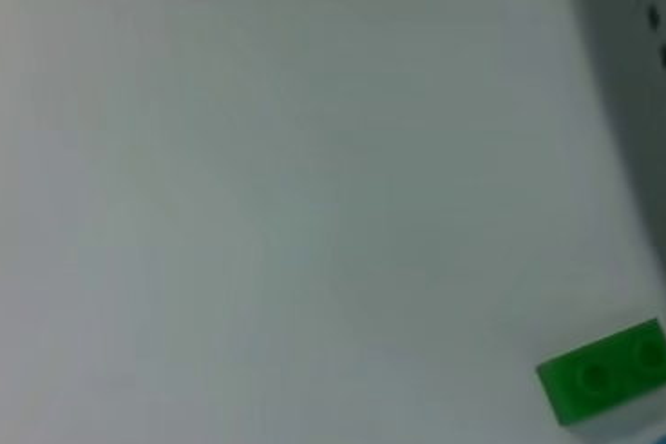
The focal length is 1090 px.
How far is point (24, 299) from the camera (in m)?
0.26
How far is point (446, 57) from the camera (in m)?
0.29
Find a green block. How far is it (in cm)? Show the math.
Pixel: (628, 363)
Edge pixels: (596, 341), (622, 403)
Size in the image = sqrt((622 - 596)^2 + (403 - 341)^2) = 67 px
Actual size ≈ 1.6 cm
Depth = focal length * actual size / size in the image = 1090 * 1.6 / 67 = 26.0 cm
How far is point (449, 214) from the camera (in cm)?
28.2
